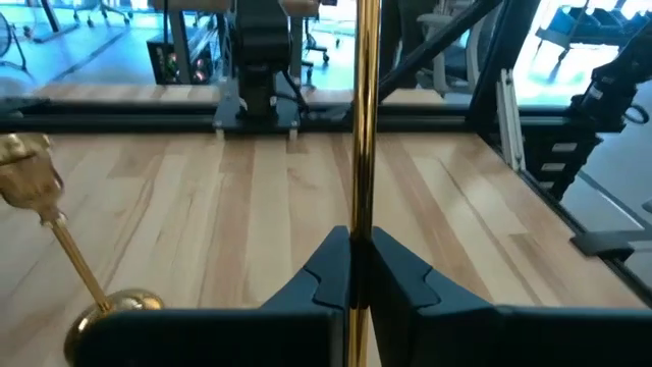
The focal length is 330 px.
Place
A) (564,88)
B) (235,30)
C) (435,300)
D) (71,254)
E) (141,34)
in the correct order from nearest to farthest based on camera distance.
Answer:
(435,300) → (71,254) → (235,30) → (564,88) → (141,34)

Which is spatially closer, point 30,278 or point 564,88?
point 30,278

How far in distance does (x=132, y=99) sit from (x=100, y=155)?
0.184 metres

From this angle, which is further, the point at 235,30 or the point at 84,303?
the point at 235,30

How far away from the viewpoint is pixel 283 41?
43.2 centimetres

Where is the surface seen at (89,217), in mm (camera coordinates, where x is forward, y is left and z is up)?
(363, 265, -34)

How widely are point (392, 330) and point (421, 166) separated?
0.442 m

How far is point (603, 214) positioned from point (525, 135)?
1.590m

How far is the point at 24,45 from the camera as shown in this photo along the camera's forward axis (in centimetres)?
338.7

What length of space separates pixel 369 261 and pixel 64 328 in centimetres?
29.4

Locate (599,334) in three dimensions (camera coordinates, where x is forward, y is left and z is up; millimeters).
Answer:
(35, -29, -16)

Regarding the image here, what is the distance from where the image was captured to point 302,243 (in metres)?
0.352

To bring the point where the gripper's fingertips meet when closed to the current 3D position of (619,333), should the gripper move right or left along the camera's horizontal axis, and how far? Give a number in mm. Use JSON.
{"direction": "right", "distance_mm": 21}

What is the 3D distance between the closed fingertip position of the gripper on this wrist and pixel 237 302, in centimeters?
21.7

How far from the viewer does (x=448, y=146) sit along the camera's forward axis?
0.547 metres

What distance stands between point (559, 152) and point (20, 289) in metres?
0.800

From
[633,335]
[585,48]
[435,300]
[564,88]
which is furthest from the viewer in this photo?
[585,48]

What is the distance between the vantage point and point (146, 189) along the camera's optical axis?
1.346ft

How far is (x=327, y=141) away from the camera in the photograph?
0.535m

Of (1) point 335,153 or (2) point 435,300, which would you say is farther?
(1) point 335,153

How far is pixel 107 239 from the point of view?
33.9cm

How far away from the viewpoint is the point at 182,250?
33.4 centimetres

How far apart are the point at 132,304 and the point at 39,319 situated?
0.076 m

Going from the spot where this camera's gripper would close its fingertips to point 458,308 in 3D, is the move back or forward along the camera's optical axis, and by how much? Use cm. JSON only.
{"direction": "back", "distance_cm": 5.3}

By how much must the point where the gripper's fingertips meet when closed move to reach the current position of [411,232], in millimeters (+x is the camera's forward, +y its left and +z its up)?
(265, -85, -33)

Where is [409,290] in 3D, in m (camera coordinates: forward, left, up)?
(0.065, -0.016, -0.020)

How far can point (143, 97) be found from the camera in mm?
617
